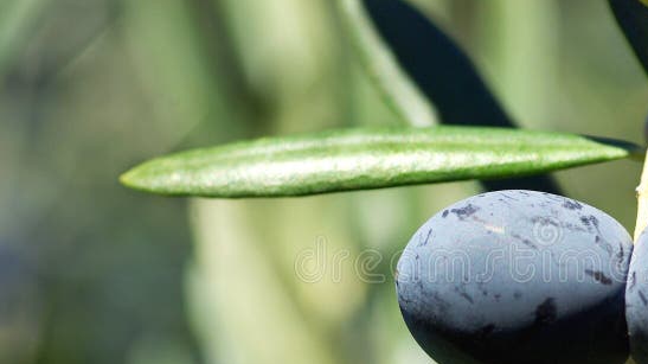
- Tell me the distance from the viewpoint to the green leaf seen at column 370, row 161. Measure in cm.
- 17.0 centimetres
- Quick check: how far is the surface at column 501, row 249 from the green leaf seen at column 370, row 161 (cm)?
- 2.4 centimetres
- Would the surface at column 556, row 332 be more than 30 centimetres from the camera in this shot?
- no
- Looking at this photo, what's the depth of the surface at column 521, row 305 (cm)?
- 15.0 centimetres
